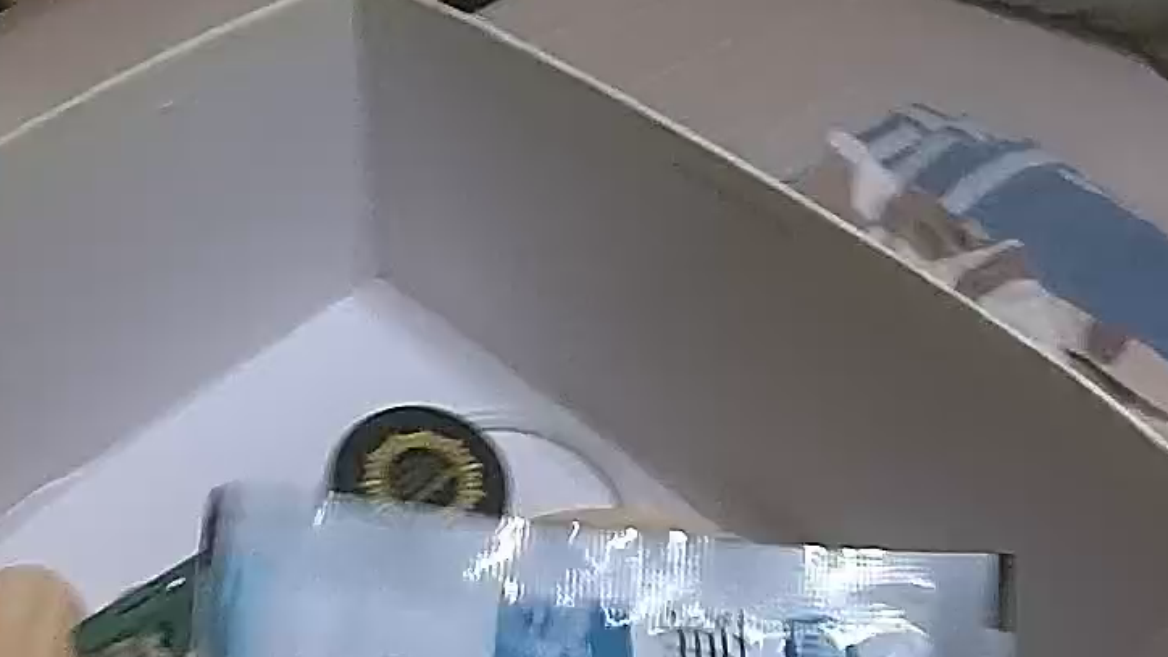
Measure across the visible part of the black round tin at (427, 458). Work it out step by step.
Actual span ≈ 4.5 cm
Edge pixels: (336, 447), (504, 468)
Span in the image = sqrt((504 - 336)^2 + (468 - 447)^2) = 169 px
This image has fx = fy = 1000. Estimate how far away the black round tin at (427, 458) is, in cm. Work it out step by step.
Distance from the camera = focal length * actual span / span in the image = 1000 * 4.5 / 169 = 26.6 cm
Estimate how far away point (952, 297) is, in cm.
18.5
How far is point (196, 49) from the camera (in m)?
0.223
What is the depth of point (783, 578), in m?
0.107
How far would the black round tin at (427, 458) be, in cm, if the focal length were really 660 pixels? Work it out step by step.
Distance from the camera = focal length * actual span / span in the image = 660 * 4.5 / 169 = 17.6 cm
